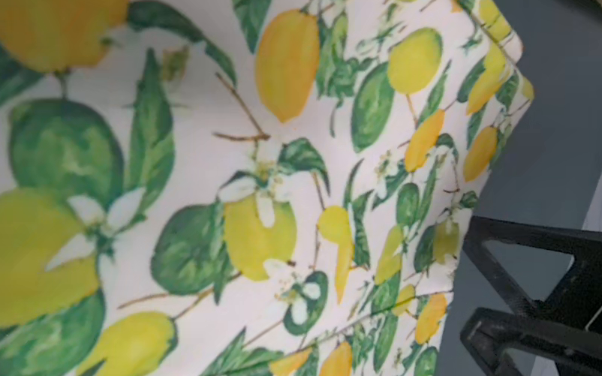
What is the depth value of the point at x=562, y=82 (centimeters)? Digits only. 33.7
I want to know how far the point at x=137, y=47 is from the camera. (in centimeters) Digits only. 8.7
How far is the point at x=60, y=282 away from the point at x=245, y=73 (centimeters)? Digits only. 5.3
